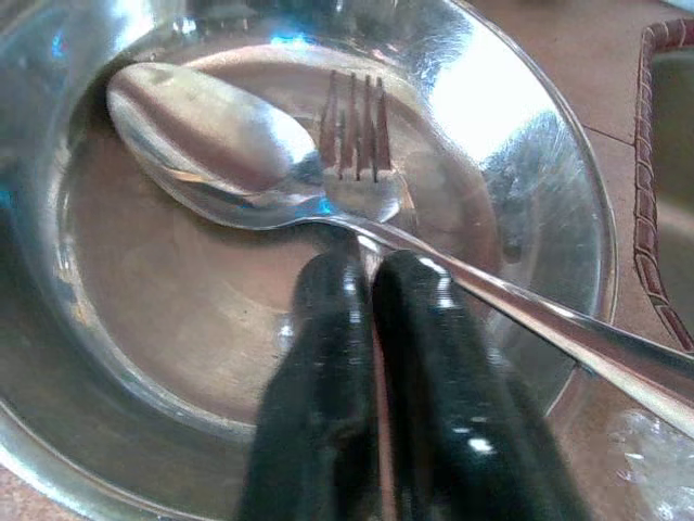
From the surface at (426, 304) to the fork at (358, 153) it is 9.2 cm.
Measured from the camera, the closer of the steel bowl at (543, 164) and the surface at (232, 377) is the surface at (232, 377).
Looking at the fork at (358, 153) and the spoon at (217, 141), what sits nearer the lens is the spoon.
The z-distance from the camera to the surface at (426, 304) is 7.2 cm.
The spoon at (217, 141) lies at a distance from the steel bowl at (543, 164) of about 11.4 cm.
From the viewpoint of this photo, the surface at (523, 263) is 15.0 cm away.
